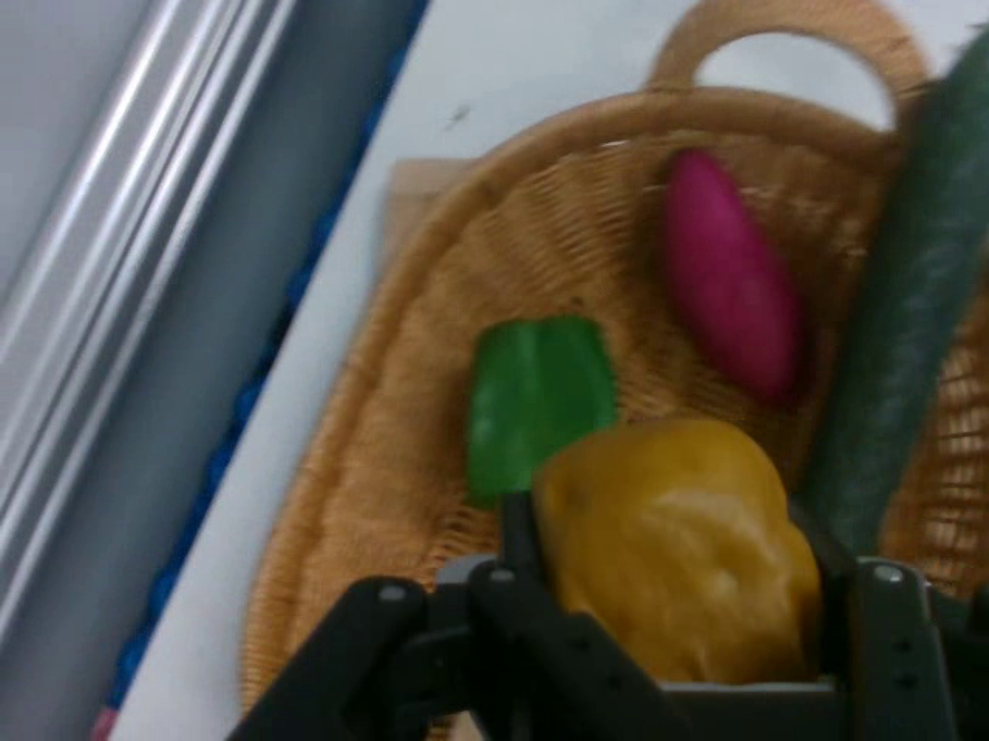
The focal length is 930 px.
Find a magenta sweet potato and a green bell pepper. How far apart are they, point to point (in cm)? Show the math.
Magenta sweet potato: at (730, 280), depth: about 37.9 cm
Green bell pepper: at (535, 402), depth: about 35.8 cm
Difference across the image: about 9.3 cm
Depth difference = 37.9 - 35.8 = 2.1 cm
Distance = sqrt(difference across the image^2 + depth difference^2) = sqrt(9.3^2 + 2.1^2) = 9.5 cm
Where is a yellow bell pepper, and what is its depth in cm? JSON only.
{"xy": [680, 547], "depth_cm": 14.0}
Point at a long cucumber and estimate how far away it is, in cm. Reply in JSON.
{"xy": [895, 326], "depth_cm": 32.1}
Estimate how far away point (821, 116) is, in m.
0.381
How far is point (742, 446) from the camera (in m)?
0.157
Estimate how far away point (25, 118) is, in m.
0.544
